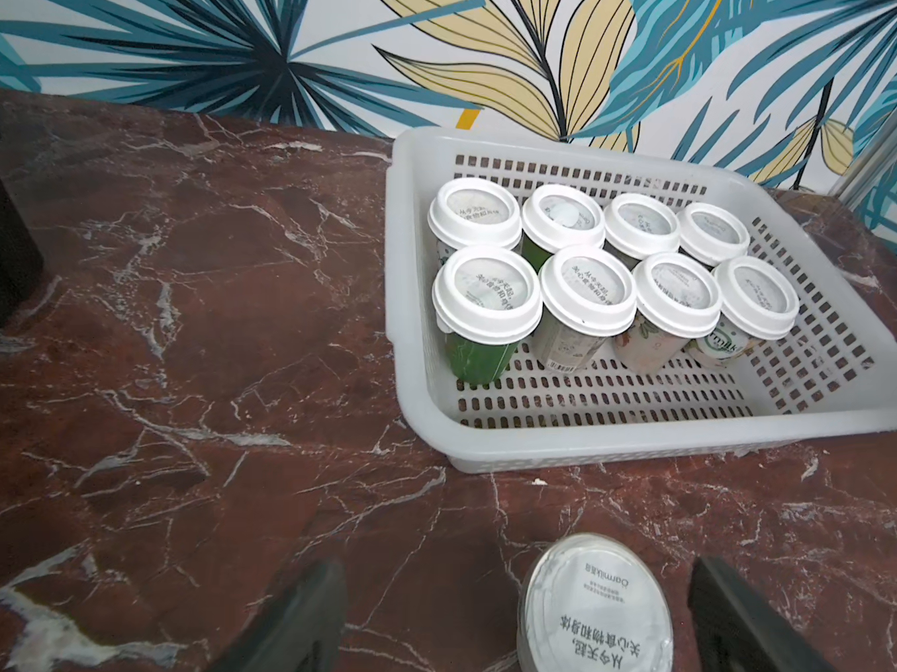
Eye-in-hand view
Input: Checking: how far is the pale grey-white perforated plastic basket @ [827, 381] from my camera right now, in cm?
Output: 34.5 centimeters.
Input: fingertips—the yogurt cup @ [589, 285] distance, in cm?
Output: 24.7 centimeters.
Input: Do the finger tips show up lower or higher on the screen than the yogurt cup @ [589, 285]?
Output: Lower.
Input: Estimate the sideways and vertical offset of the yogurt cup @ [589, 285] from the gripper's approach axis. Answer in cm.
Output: Right by 5.4 centimeters and down by 3.5 centimeters.
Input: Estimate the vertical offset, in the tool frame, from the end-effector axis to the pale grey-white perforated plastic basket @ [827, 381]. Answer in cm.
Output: Down by 10.6 centimeters.
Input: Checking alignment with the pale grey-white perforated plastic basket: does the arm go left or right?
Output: Right.
